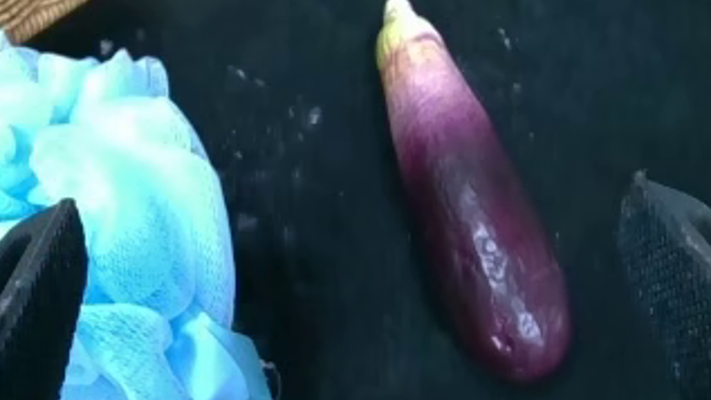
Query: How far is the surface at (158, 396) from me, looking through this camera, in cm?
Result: 17.4 centimetres
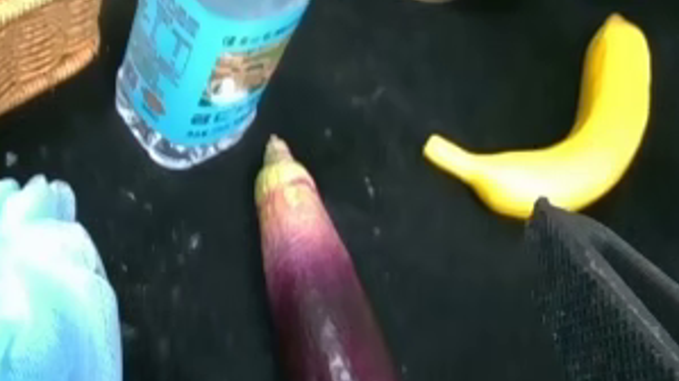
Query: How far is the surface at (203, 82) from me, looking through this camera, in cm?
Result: 29.8 centimetres
